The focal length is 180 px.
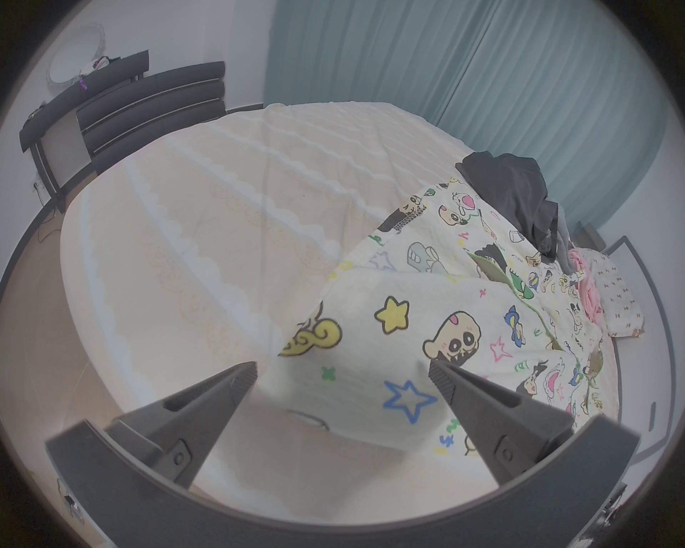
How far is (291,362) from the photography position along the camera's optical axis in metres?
0.086

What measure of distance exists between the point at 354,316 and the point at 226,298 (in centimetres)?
7.7

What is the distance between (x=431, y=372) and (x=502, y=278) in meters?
0.152

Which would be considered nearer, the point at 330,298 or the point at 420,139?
the point at 330,298

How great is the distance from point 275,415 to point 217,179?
0.678 ft

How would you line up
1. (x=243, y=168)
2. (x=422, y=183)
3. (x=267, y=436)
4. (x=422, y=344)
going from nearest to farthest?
(x=267, y=436) < (x=422, y=344) < (x=243, y=168) < (x=422, y=183)

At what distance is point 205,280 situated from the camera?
0.334 ft

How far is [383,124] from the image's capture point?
1.461 ft

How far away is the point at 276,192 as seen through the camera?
6.45 inches

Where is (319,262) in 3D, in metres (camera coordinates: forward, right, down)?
(0.132, -0.016, -0.008)

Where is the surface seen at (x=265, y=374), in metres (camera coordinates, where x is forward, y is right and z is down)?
(0.084, -0.039, 0.052)

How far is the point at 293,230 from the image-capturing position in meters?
0.143

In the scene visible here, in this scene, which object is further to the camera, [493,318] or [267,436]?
[493,318]

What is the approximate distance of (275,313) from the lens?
0.342 feet

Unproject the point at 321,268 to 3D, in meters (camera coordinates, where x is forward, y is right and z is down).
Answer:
(0.130, -0.014, -0.004)

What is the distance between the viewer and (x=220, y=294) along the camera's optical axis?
101 millimetres

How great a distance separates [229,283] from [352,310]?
3.05 inches

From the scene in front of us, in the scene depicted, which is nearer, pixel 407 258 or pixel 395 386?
pixel 395 386

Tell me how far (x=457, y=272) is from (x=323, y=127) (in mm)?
349

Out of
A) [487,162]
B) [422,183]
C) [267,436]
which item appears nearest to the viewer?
[267,436]

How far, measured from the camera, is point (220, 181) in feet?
0.507

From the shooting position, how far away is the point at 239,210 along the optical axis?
140mm

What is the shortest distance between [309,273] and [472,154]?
1.657 ft
